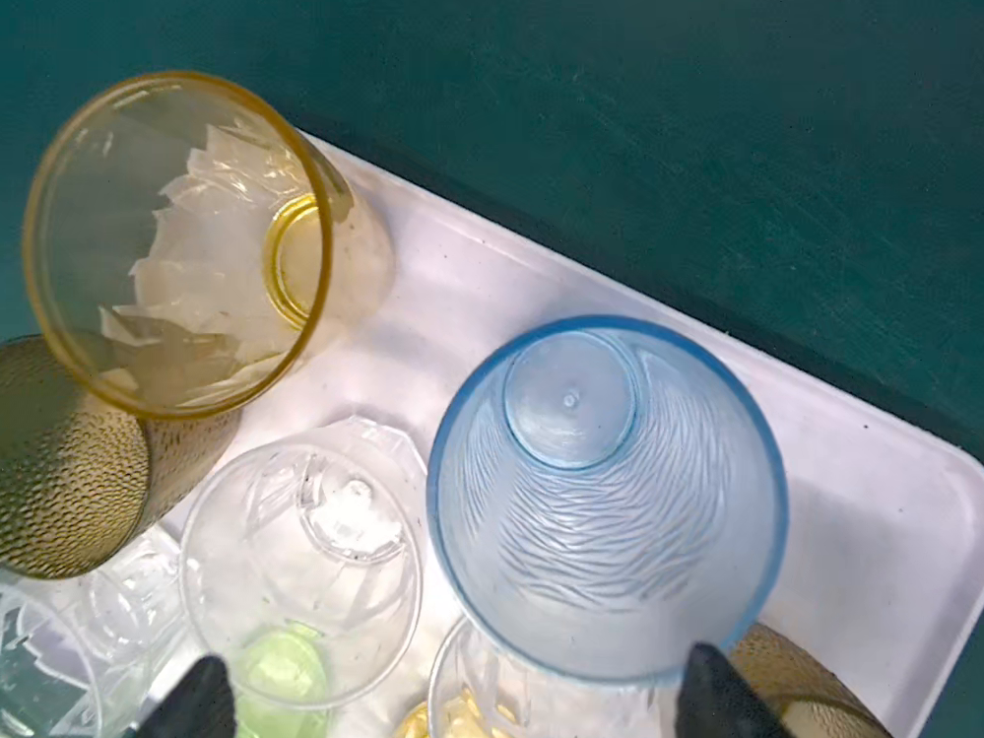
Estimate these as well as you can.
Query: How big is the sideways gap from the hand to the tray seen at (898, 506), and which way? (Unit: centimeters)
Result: right by 19.3 cm
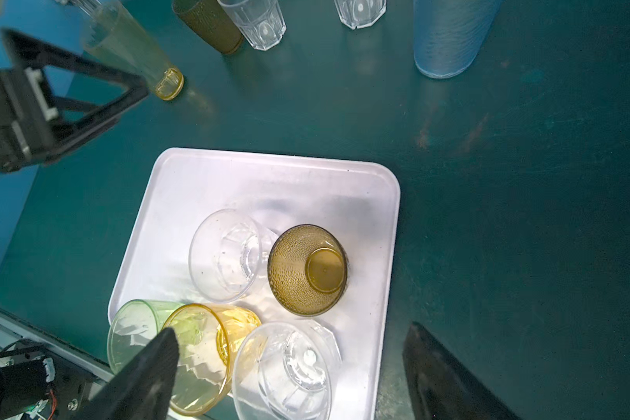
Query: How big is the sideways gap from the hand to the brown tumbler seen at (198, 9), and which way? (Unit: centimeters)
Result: left by 12.1 cm
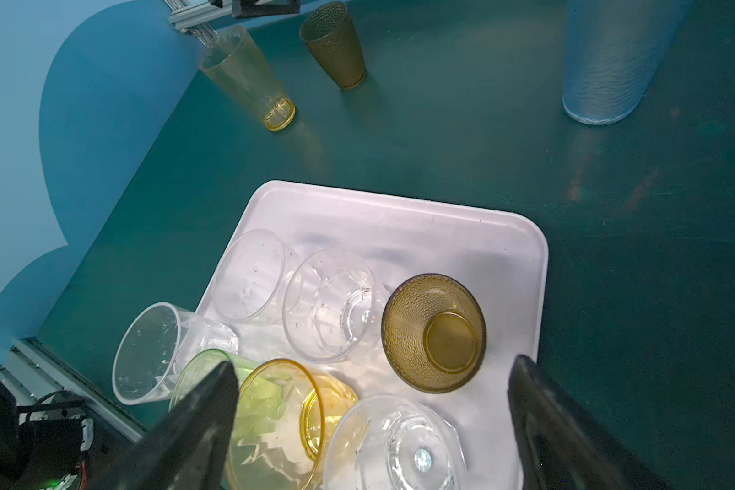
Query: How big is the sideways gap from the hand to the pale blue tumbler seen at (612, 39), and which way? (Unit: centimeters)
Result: right by 19.8 cm
